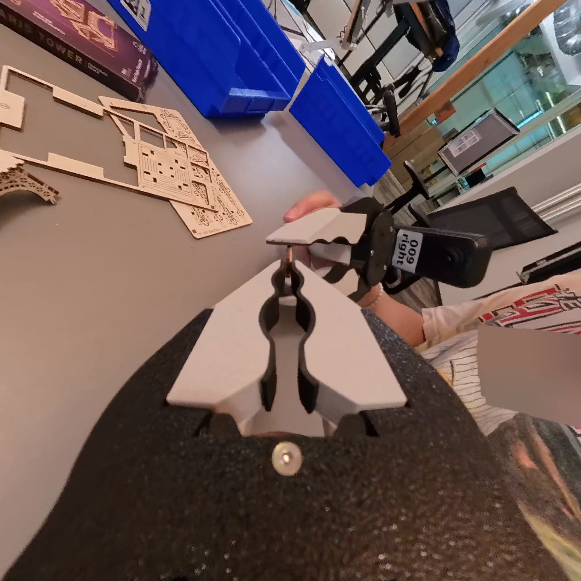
<question>I need to know which of the purple box at (75, 42) and the spot at pixel (37, 196) is farther from the camera.</question>
<answer>That's the purple box at (75, 42).</answer>
<question>How far off is the spot at pixel (305, 39) from whoever took this picture in inches?</question>
<answer>41.7 inches, roughly.</answer>
<question>Guess how far the spot at pixel (3, 251) is from the lens. (in inches)</question>
<answer>Around 5.8 inches.</answer>
<question>Checking: how far is the spot at pixel (495, 15) from my camera right now in inches?</question>
<answer>163.5 inches or so.</answer>
<question>The spot at pixel (410, 311) closer than 24 inches to the lens? True or false?</question>
<answer>True.</answer>
<question>Estimate depth: the spot at pixel (72, 251). (in inches)</question>
<answer>Maybe 6.8 inches.</answer>
